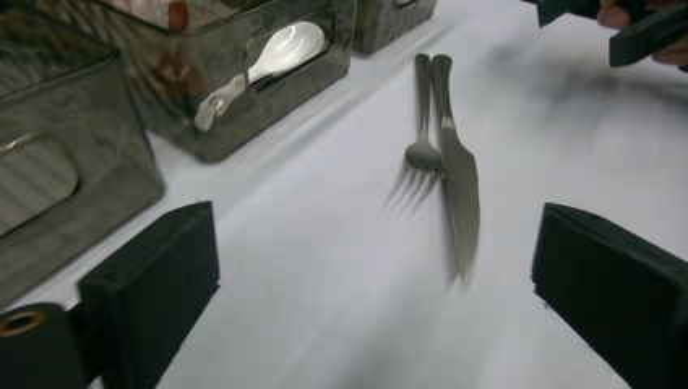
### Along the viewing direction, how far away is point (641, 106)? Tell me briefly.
313 mm from the camera.

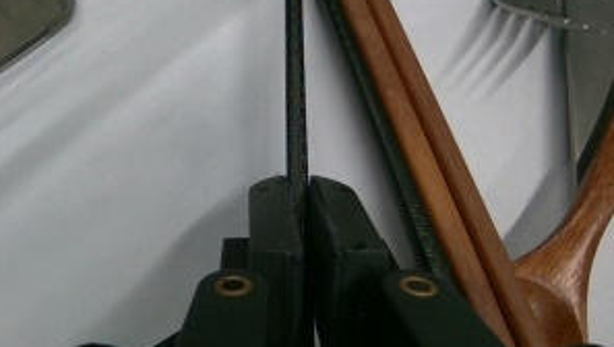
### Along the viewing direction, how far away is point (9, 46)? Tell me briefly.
119 mm from the camera.

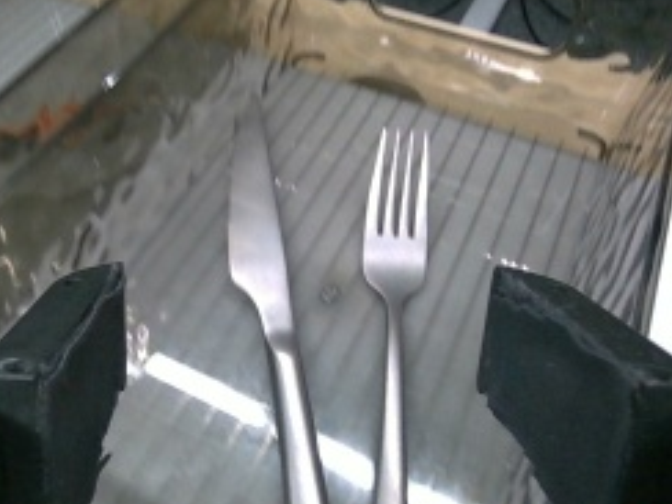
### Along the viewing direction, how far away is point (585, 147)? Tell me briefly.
270 mm from the camera.

